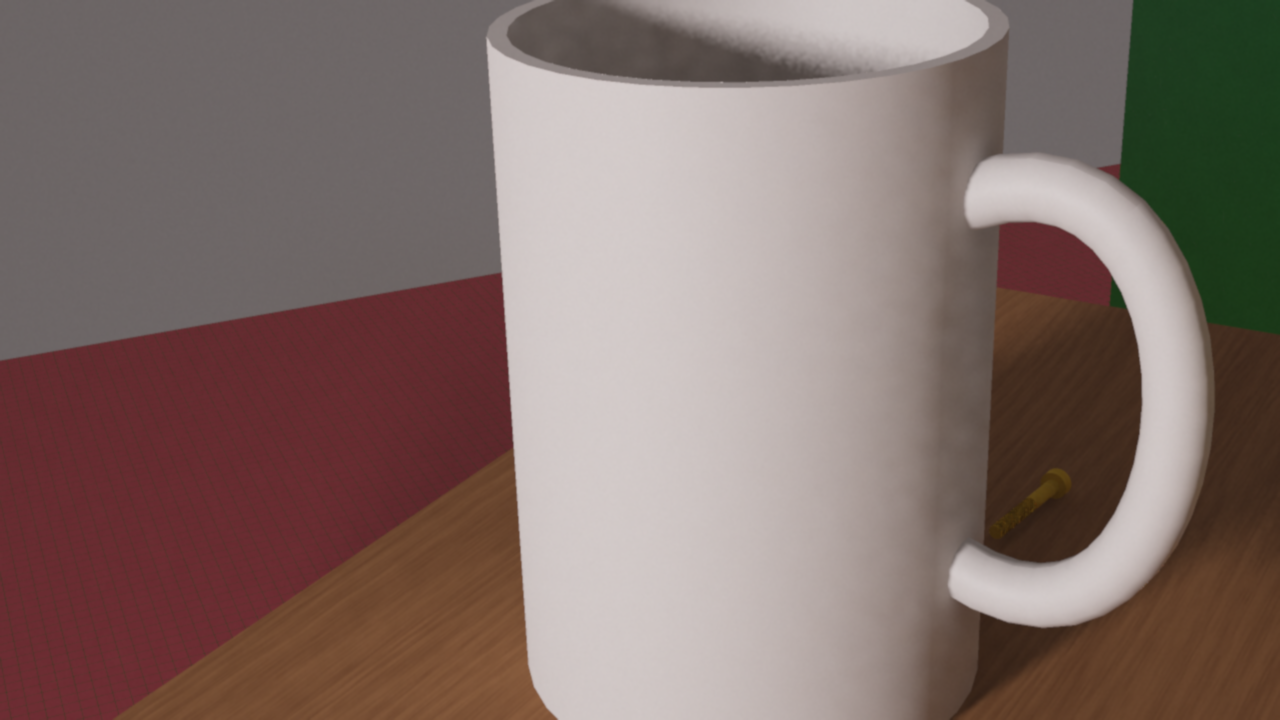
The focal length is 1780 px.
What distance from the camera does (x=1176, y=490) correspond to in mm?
254

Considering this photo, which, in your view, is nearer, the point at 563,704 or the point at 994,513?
the point at 563,704

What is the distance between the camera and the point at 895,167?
0.245 metres

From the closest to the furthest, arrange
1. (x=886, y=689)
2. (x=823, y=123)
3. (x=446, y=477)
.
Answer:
(x=823, y=123) → (x=886, y=689) → (x=446, y=477)

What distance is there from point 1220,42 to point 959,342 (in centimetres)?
294.0

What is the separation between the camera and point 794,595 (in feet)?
0.875

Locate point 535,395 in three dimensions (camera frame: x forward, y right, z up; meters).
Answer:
(0.275, -0.016, -0.005)

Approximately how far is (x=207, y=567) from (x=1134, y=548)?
3.551 meters

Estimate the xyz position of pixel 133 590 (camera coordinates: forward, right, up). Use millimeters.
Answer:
(3578, -1020, -464)

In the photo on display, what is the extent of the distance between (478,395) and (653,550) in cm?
415.7

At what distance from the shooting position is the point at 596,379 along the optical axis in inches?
10.30

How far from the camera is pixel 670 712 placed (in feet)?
0.913

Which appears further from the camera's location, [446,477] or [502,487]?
[446,477]

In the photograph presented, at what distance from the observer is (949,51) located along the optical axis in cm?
28.8

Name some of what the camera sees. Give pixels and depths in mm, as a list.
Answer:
- bolt [1047, 490]: 358 mm

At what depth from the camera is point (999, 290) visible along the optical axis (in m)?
0.472

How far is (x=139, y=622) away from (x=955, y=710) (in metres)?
3.363

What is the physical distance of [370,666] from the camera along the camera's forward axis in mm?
314
